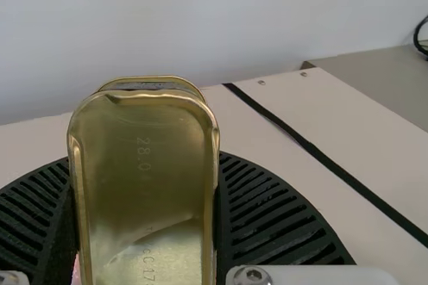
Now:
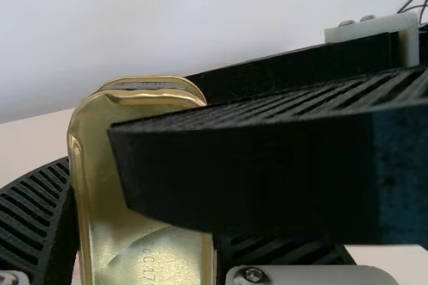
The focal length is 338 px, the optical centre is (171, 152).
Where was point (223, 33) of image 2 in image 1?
[242, 37]
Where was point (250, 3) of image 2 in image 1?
[272, 7]
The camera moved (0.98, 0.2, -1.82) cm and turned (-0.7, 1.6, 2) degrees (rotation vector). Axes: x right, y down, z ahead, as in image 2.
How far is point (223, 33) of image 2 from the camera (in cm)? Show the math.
In image 1: (242, 37)
Lens distortion: small
Corrected for the turn = (242, 37) rotated by (0.7, -1.6, -2) degrees = (228, 31)
Disparity in x = 228 - 223 = 5 px, too small to triangulate
Estimated depth ≈ 69.6 cm
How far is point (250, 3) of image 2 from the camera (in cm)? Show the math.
In image 1: (272, 7)
Lens distortion: small
Corrected for the turn = (272, 7) rotated by (0.7, -1.6, -2) degrees = (257, 0)
Disparity in x = 257 - 250 = 7 px, too small to triangulate
Estimated depth ≈ 69.3 cm
